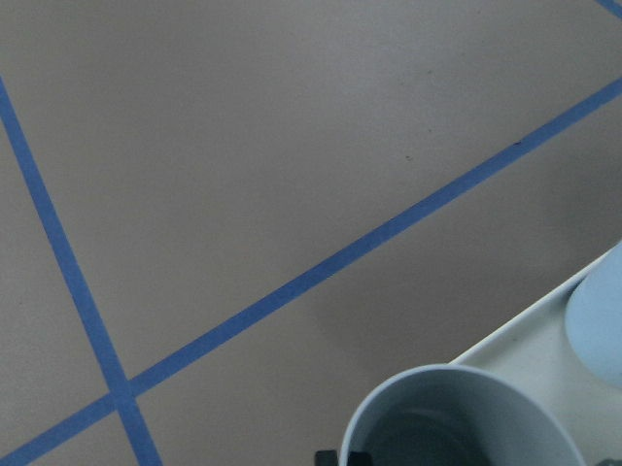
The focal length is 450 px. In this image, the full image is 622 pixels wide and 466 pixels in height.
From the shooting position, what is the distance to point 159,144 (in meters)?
0.296

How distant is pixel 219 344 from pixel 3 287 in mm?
134

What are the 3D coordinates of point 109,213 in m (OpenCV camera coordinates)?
(-0.124, -0.014, 0.277)

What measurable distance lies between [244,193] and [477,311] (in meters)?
0.149

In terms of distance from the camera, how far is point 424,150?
0.280 meters

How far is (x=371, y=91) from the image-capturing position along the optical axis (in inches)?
11.87

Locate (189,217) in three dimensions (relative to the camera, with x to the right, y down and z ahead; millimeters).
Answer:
(-73, -11, 271)

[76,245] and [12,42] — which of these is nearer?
[76,245]

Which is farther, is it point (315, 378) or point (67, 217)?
point (67, 217)

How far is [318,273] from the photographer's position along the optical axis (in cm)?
25.1

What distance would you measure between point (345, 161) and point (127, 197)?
0.449 feet

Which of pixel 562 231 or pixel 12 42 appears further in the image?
pixel 12 42

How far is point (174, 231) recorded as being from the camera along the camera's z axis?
0.268 metres

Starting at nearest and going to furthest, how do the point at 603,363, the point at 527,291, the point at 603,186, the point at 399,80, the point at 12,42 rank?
the point at 603,363
the point at 527,291
the point at 603,186
the point at 399,80
the point at 12,42

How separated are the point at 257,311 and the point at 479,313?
0.118 metres

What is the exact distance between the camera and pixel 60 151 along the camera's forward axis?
0.980ft

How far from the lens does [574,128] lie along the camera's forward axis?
0.914 ft

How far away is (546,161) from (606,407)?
138 millimetres

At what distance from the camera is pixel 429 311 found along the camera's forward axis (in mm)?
239

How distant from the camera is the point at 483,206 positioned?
0.261 meters

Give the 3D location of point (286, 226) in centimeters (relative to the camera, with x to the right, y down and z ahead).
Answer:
(-1.5, -0.5, 26.5)

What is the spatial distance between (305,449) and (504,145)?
20.8 centimetres

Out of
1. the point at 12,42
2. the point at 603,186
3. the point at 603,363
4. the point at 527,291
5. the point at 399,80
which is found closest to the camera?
the point at 603,363
